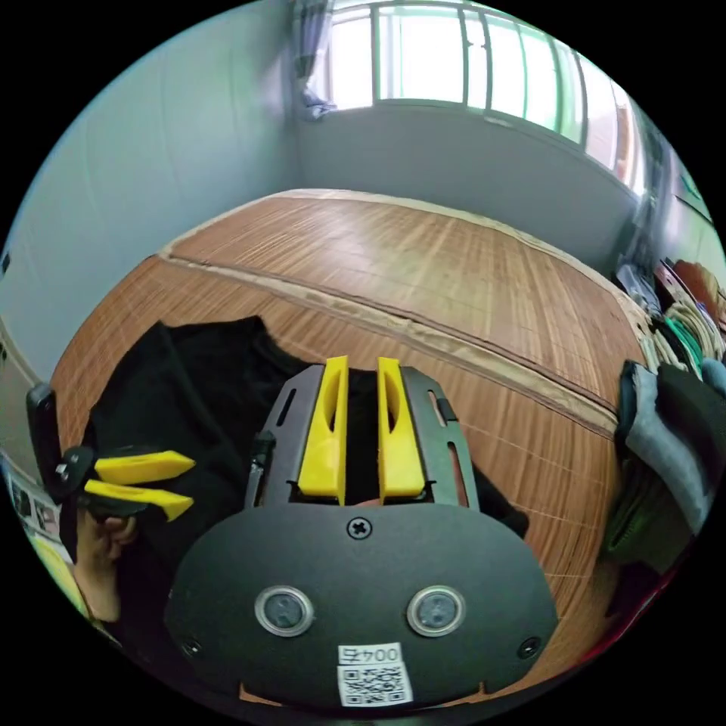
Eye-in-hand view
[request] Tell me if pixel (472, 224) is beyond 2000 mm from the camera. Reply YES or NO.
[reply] NO.
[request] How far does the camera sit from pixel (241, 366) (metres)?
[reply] Roughly 0.273 m.
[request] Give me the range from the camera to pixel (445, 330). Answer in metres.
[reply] Roughly 0.314 m.
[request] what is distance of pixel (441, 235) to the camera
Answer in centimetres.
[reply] Roughly 54.4 cm.
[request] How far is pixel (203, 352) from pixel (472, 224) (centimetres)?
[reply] Roughly 92.8 cm.
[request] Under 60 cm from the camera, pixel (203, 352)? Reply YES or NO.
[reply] YES.
